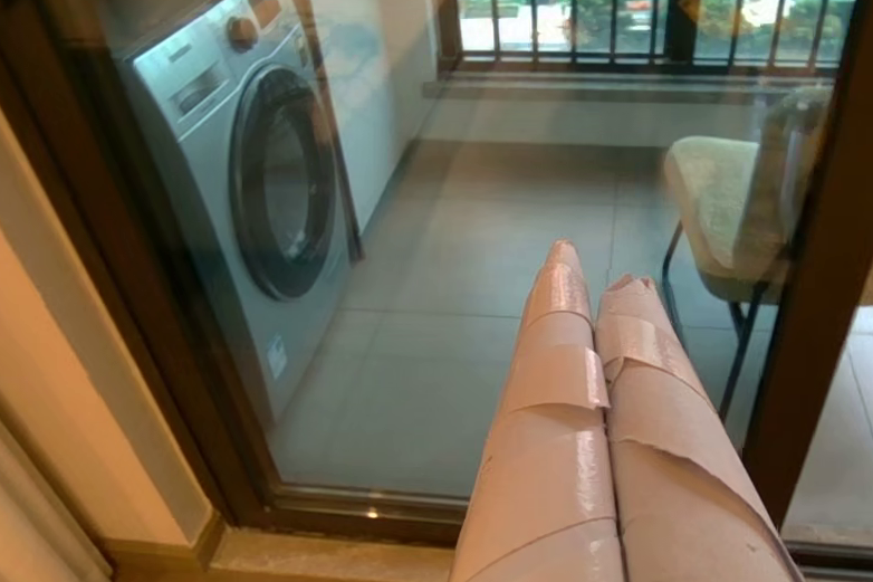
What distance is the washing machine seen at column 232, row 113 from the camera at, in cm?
approximately 84.8 centimeters
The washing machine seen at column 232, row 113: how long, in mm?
approximately 476 millimeters
